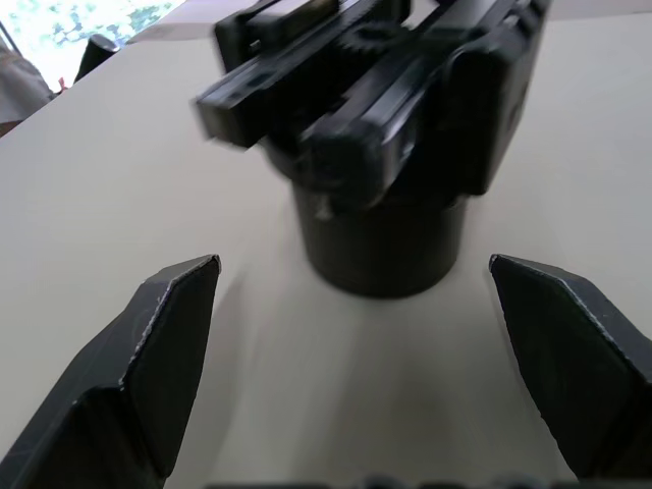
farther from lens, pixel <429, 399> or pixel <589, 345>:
pixel <429, 399>
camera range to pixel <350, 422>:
0.09 m
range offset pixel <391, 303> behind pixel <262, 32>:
0.04 m
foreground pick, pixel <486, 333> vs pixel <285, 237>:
pixel <486, 333>
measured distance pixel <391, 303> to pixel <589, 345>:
0.05 m
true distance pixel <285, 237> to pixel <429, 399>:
0.07 m
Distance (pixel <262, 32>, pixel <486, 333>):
0.08 m
